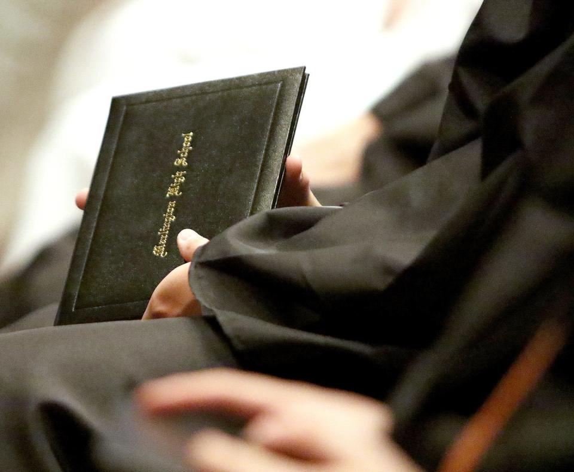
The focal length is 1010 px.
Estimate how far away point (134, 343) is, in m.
0.618
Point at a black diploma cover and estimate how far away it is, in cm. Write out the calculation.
Location: (176, 183)
Endpoints: (55, 322), (301, 67)
Size in pixels = √((301 − 55)² + (322 − 67)²) = 354 px
Physical size ≈ 28.0 cm
Depth = focal length × physical size ÷ size in pixels = 1010 × 28.0 ÷ 354 = 79.9 cm
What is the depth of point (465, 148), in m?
0.644
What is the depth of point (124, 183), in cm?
84.3
